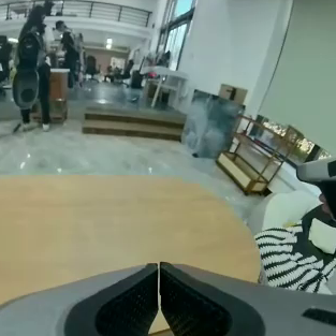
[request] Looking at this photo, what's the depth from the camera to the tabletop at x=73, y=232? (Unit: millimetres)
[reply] approximately 334 millimetres
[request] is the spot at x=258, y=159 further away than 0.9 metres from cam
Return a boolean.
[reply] true
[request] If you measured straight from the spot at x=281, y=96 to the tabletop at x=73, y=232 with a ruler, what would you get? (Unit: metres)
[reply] approximately 2.390 metres
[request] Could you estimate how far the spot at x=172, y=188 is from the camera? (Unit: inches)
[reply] approximately 23.6 inches
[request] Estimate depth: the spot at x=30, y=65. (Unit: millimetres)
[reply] approximately 1272 millimetres
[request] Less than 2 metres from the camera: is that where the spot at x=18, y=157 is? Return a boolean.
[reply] true
